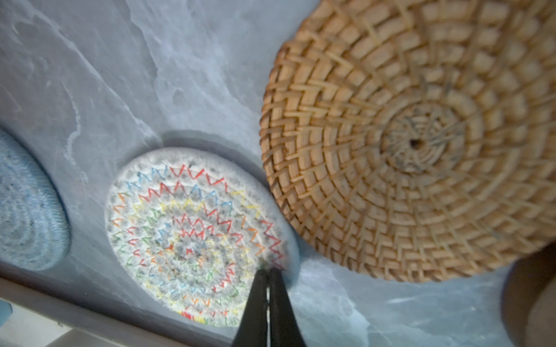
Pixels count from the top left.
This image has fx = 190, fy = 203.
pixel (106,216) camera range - 4.1 in.
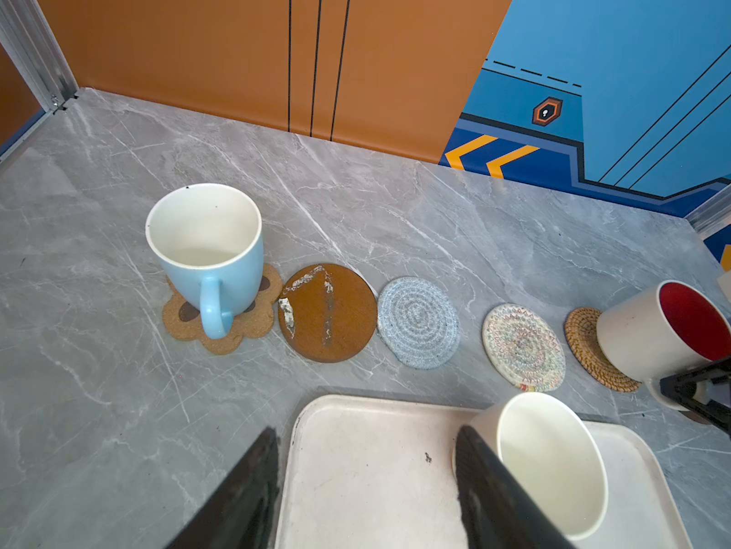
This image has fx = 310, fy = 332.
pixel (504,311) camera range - 15.5 in.
